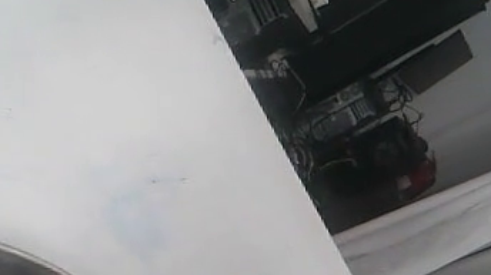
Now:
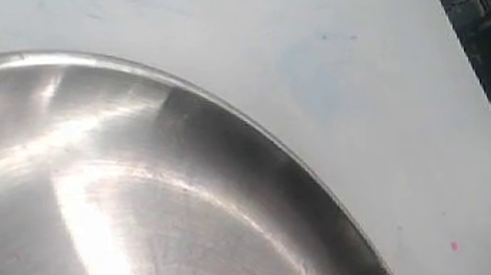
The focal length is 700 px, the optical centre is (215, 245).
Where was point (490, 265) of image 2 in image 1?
out of view
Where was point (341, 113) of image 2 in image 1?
[156, 246]
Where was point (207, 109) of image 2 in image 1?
[5, 263]
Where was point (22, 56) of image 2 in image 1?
out of view
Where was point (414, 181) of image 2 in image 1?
out of view
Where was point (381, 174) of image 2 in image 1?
out of view
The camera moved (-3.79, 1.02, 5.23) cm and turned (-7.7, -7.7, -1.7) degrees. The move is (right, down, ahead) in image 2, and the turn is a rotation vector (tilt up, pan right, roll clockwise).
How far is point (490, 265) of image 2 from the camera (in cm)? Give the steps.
Match in image 1: out of view, so can't triangulate
Depth ≈ 42.3 cm
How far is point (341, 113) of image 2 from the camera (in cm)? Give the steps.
Match in image 1: (156, 246)
Lens distortion: small
Without the rotation = (156, 246) rotated by (7.7, 7.7, 1.7) degrees = (252, 151)
Shift in x = 252 - 341 = -89 px
Pixels from centre = 252 - 215 = 37 px
Depth = (focal length × move right - pixels from centre × move ahead) / shift = (700 × (-3.79) - 37 × 5.23) / (-89) = (-2653 - 193.51) / (-89) = -2846.51 / (-89) = 32.0 cm
